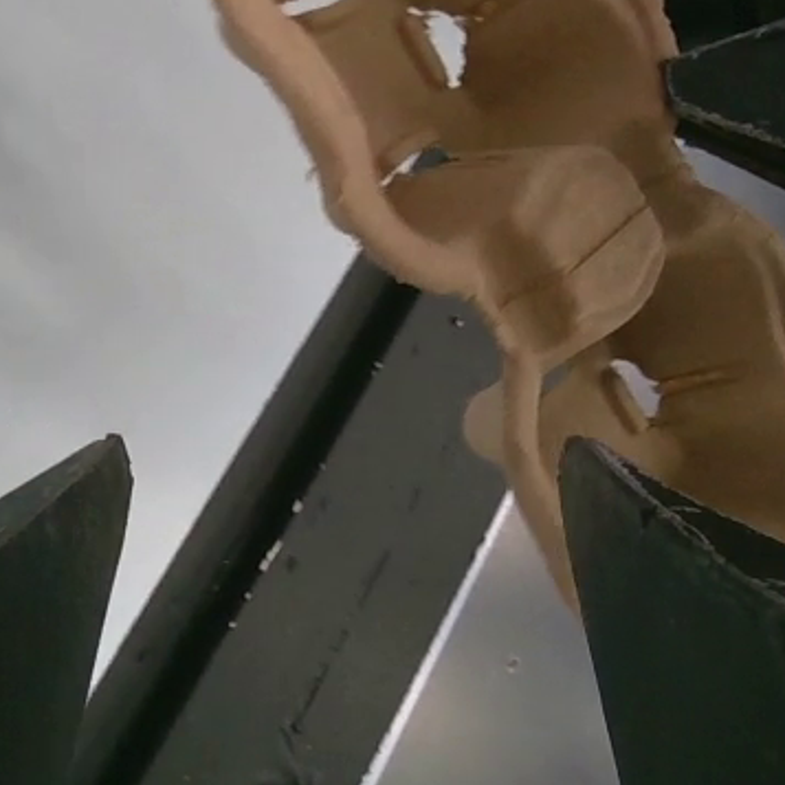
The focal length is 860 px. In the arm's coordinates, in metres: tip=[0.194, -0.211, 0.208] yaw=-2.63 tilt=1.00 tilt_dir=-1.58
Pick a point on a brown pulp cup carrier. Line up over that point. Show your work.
Brown pulp cup carrier: pixel (570, 223)
Where the gripper would land: (5, 380)
Offset right in the image ≈ 0.055 m
Offset up in the image ≈ 0.043 m
Image right, in the arm's axes = (cos(yaw), sin(yaw)) = (cos(-2.63), sin(-2.63)) = (-0.872, -0.490)
Image up, in the arm's axes = (-sin(yaw), cos(yaw)) = (0.490, -0.872)
Move = offset right × image right + offset up × image up = 0.055 × (-0.872, -0.490) + 0.043 × (0.490, -0.872) = (-0.027, -0.064) m
New position = tip + move = (0.194, -0.211) + (-0.027, -0.064) = (0.167, -0.275) m
Length of the move = √((-0.027)² + (-0.064)²) = 0.069 m
Lined up before the move (within 0.02 m)? 0.069 ≥ 0.02, so no
